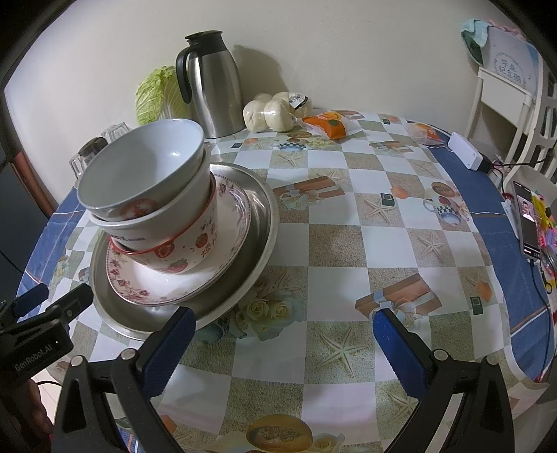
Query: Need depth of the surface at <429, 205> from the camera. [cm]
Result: 27.2cm
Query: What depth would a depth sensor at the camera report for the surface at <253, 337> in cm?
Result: 19.0cm
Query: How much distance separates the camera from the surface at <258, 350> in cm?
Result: 18.2cm
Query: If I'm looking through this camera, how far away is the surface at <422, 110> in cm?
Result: 43.7cm
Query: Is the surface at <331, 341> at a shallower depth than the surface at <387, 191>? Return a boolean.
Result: True
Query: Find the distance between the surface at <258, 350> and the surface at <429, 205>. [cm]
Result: 31.1cm
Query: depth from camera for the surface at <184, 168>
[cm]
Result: 11.9cm
